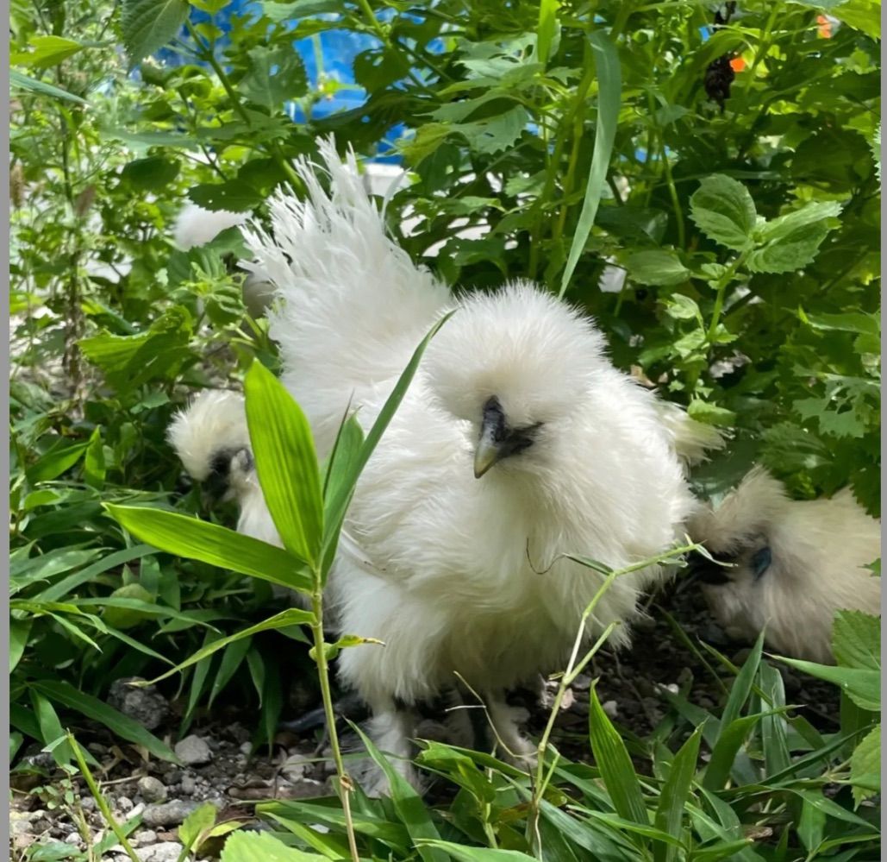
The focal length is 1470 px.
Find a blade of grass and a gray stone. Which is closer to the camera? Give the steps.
Blade of grass: at (602, 145), depth ≈ 87.1 cm
Gray stone: at (139, 702), depth ≈ 106.5 cm
Compare the depths: 87.1 < 106.5
Closer: blade of grass
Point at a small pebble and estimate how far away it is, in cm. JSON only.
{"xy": [167, 813], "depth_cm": 97.2}
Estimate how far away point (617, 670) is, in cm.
115.7
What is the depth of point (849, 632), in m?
0.840
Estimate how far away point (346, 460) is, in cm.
73.9
